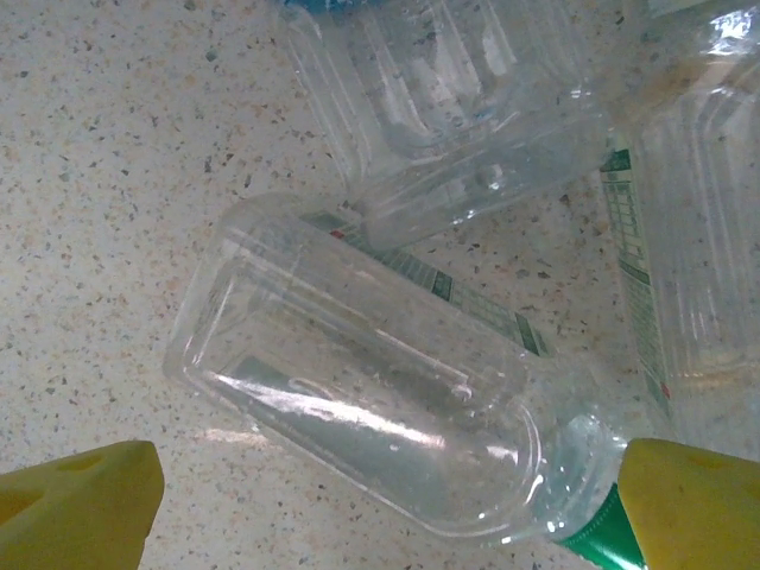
If this photo were mirrored horizontally, which would appear on the right, the green-labelled bottle located at (683, 273) or the ribbed bottle located at (463, 107)?
A) the ribbed bottle B) the green-labelled bottle
A

From the camera's view, the ribbed bottle located at (463, 107) is on which side of the green-labelled bottle located at (683, 273): right or left?
A) left B) right
A

Using top-left origin pixel coordinates, which of the ribbed bottle located at (463, 107) or the green-labelled bottle located at (683, 273) has the minimum vertical coordinate?
A) the ribbed bottle B) the green-labelled bottle
A

